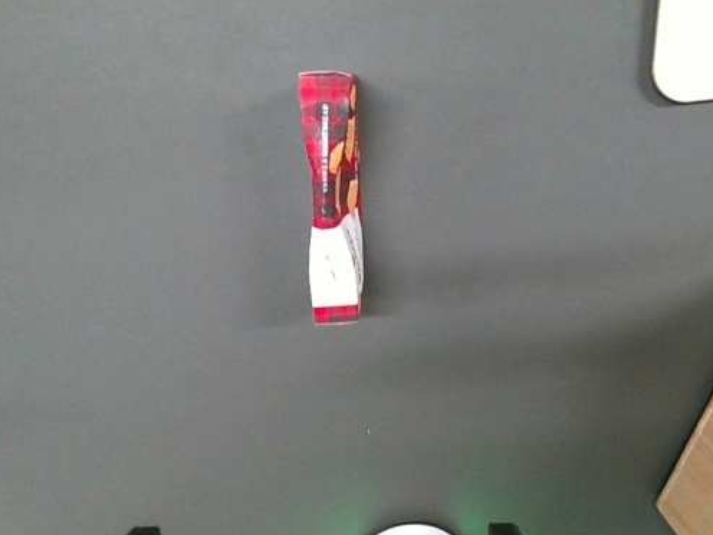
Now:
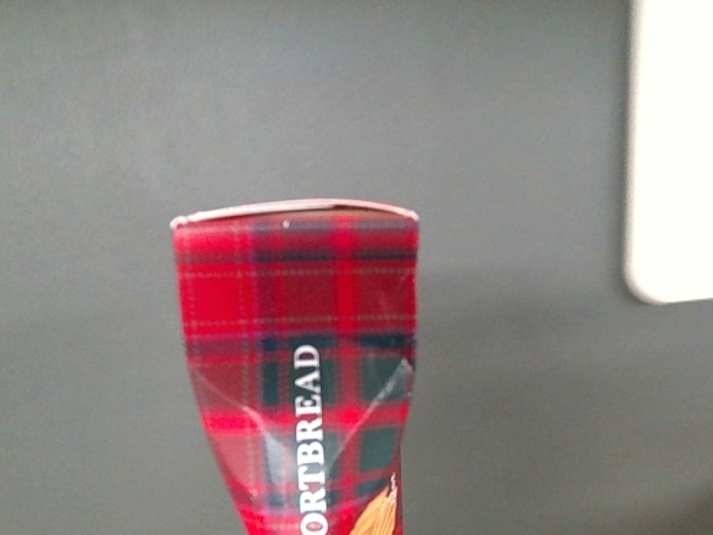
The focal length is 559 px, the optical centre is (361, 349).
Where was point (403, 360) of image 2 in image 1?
moved
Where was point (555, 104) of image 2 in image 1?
out of view
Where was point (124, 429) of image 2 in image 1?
[215, 212]
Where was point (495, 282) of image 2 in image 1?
[527, 82]
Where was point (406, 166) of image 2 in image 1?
out of view
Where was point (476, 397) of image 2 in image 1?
[506, 189]
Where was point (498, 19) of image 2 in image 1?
out of view
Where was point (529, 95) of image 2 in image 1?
out of view
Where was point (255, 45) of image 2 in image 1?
out of view
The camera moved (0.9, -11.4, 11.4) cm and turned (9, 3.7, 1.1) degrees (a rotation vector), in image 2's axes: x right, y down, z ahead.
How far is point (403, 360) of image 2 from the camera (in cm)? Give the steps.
Match in image 1: it moved, so can't triangulate
Estimated depth ~ 10.1 cm
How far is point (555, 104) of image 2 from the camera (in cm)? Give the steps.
Match in image 1: out of view, so can't triangulate
Estimated depth ~ 41.8 cm
